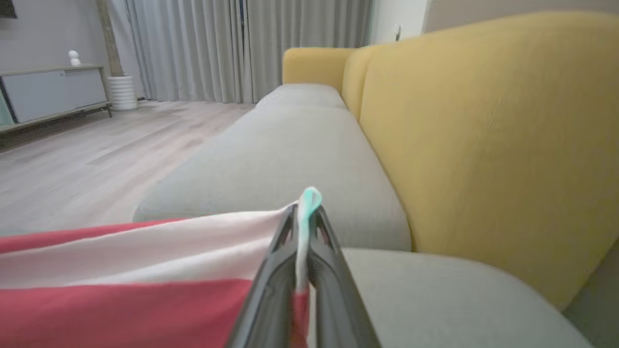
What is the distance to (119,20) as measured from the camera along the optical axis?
310.1 cm

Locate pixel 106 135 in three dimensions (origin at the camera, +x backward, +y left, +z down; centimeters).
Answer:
(-205.7, 165.0, -31.6)

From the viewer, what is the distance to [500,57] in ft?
1.195

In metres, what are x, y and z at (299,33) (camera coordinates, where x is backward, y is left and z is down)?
(-3.272, 0.129, -1.722)

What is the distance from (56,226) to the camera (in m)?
0.960

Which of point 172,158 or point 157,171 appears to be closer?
point 157,171

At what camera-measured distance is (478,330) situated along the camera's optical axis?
0.236 meters

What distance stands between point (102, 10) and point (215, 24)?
116.5 cm

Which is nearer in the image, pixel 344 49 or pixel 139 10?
pixel 344 49

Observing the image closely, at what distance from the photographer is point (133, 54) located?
3.396m

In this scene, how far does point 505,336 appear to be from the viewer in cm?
23.3

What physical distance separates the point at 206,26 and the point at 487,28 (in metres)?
3.605

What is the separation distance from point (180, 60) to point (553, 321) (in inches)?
160.63

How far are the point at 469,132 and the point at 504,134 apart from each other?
0.152 ft

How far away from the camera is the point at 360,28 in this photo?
3229 mm

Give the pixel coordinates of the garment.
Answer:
(122, 292)

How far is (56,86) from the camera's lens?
78.65 inches

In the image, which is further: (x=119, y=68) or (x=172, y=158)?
(x=119, y=68)

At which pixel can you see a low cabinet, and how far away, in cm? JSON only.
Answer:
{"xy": [27, 94], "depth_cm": 176.9}
